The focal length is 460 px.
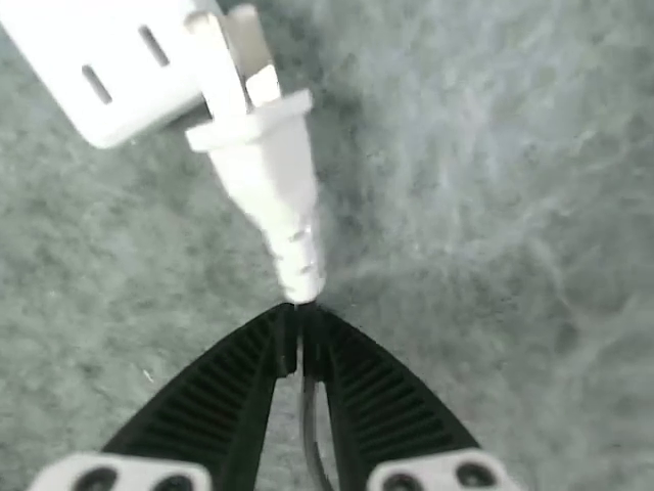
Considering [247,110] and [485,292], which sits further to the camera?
[485,292]

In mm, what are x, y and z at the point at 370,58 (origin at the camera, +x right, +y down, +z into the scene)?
(10, -37, 96)

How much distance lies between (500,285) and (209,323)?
0.076 m

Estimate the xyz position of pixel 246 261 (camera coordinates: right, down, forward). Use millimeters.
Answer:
(-19, 5, 117)

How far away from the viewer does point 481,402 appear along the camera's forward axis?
0.133 m

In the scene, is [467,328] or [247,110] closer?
[247,110]

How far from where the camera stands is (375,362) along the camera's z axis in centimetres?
10.3

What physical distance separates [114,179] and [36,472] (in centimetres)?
11.0

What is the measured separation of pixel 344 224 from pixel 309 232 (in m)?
0.020

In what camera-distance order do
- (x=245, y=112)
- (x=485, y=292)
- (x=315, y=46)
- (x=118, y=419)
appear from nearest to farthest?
(x=245, y=112) → (x=315, y=46) → (x=485, y=292) → (x=118, y=419)

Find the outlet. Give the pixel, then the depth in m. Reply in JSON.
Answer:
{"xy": [124, 77], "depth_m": 0.079}

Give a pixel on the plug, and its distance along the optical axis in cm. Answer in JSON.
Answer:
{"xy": [261, 174], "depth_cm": 8.0}

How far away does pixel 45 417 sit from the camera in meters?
0.142

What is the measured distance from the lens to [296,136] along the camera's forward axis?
0.082 m

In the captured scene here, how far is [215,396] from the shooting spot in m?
0.093

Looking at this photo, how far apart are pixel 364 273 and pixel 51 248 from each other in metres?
0.079

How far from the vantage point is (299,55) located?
0.314 feet

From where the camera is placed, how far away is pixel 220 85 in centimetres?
7.3

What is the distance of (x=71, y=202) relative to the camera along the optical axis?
11.1cm
